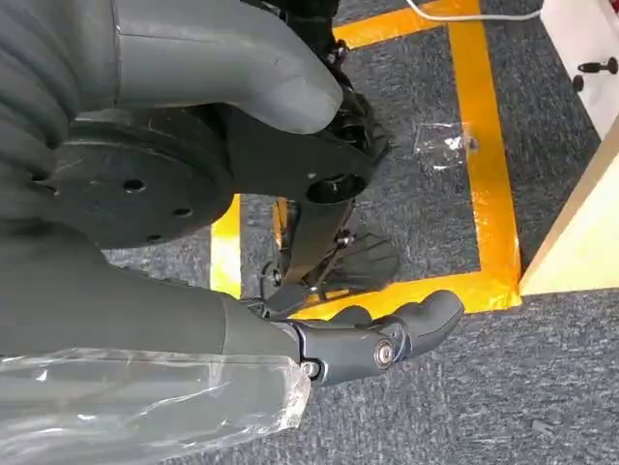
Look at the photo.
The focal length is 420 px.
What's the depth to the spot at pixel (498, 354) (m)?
I'd say 0.582 m.
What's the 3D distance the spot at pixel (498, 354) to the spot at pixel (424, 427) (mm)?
Somewhere around 152 mm.
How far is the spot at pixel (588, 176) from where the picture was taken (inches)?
About 8.7 in.
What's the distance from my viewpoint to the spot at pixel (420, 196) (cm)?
68.8 cm, roughly.
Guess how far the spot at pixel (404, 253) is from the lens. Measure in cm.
It's roughly 67.0 cm from the lens.
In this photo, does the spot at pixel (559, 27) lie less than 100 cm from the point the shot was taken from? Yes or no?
Yes.
